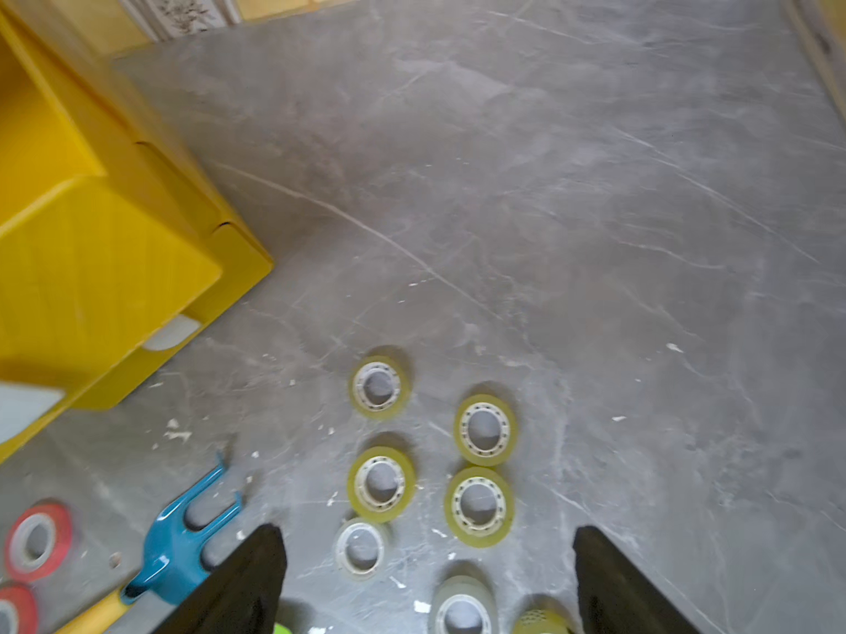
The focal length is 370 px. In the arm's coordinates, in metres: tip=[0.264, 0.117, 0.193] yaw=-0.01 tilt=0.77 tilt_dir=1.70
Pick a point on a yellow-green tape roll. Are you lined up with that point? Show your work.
Yellow-green tape roll: at (377, 506)
Going straight down, the gripper lands at: (455, 489)
Gap right in the picture: about -0.056 m
Gap up in the picture: about -0.012 m
Picture right, in the arm's axes = (cos(yaw), sin(yaw)) = (cos(-0.01), sin(-0.01)) = (1.000, -0.010)
Picture up, in the arm's axes = (-sin(yaw), cos(yaw)) = (0.010, 1.000)
Move = gap right * picture right + gap up * picture up = -0.056 * (1.000, -0.010) + (-0.012) * (0.010, 1.000) = (-0.056, -0.011) m
New position = tip + move = (0.264, 0.117) + (-0.056, -0.011) = (0.208, 0.106) m
Length of the move = sqrt((-0.056)^2 + (-0.011)^2) = 0.057 m
Lined up (within 0.02 m)? 0.057 >= 0.02, so no
